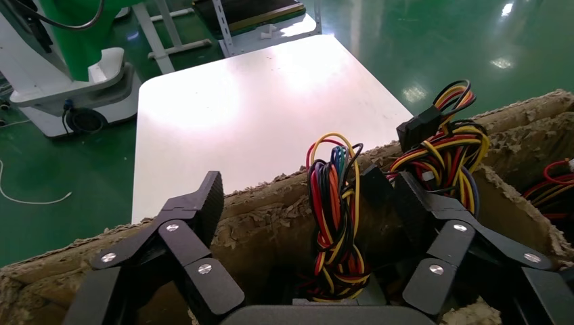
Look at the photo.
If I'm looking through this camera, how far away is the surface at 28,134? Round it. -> Somewhere near 2.0 meters.
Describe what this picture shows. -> A black two-fingered gripper reaches over a worn cardboard box holding bundles of multicoloured cables, with a white table and a shiny green floor beyond.
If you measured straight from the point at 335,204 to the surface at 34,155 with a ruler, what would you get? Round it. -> Best guess: 2.3 meters.
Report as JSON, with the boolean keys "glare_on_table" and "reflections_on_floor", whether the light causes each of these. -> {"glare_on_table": true, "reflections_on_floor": true}
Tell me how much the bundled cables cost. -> Can't tell from the photo.
